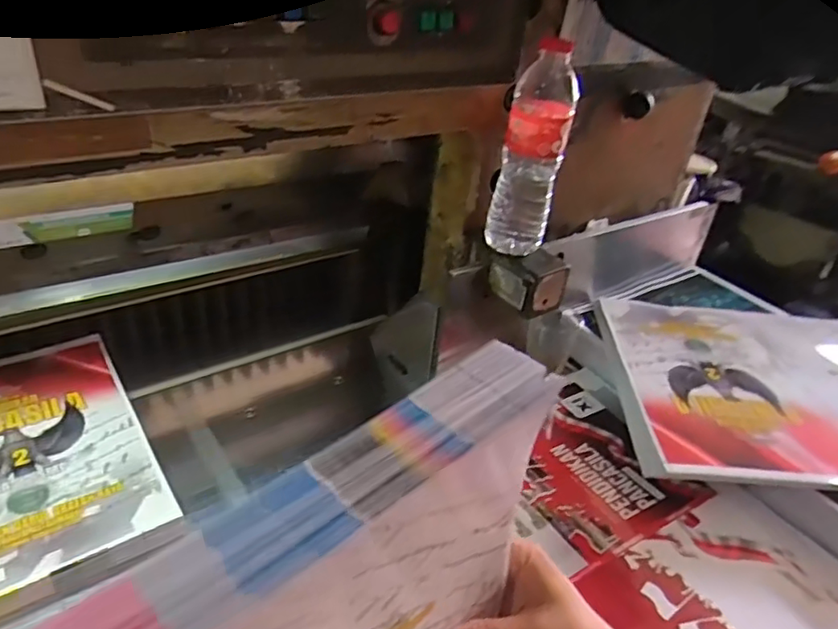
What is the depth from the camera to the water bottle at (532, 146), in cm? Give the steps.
Edge pixels: (560, 38), (506, 255)
Real span across the line of sight ~ 24.0 cm
Span in the image = sqrt((560 - 506)**2 + (255 - 38)**2) = 224 px
Focal length ~ 600 px
Depth = focal length * real span / span in the image = 600 * 24.0 / 224 = 64.3 cm
